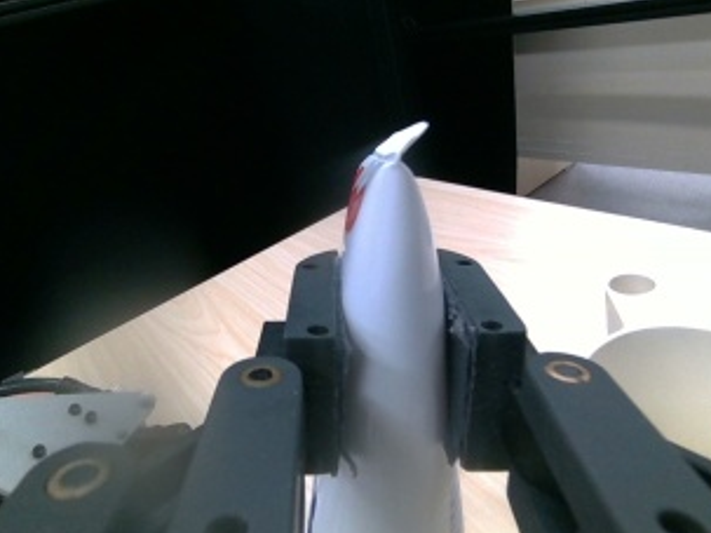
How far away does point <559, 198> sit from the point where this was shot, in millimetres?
1914
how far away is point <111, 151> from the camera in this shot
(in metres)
1.136
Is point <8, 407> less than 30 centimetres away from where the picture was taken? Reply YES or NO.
YES
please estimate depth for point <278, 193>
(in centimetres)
144.2
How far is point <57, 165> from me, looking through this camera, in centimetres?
107.4
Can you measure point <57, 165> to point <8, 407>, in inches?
41.4
